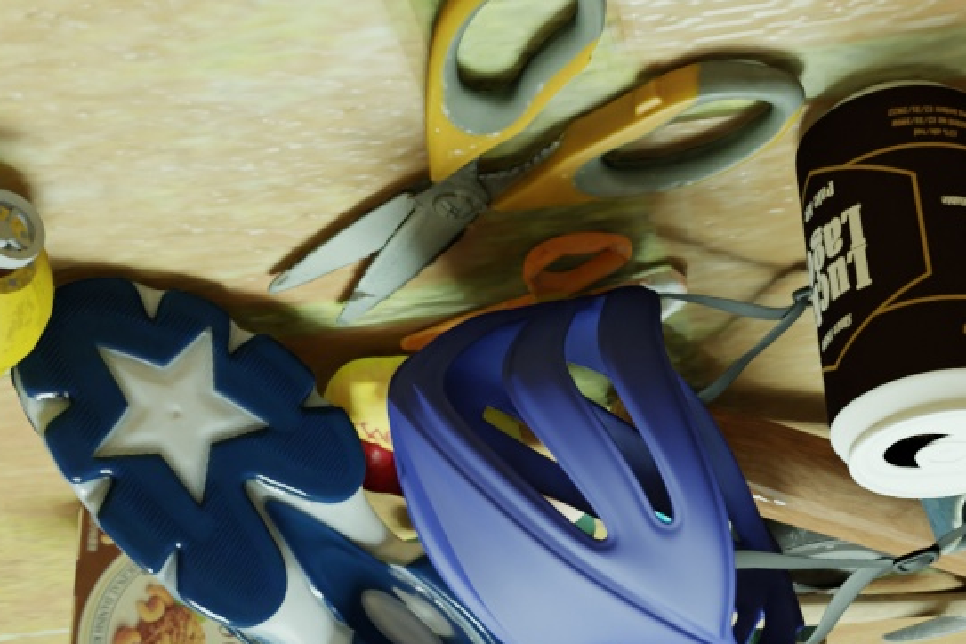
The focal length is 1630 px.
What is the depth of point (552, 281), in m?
0.657
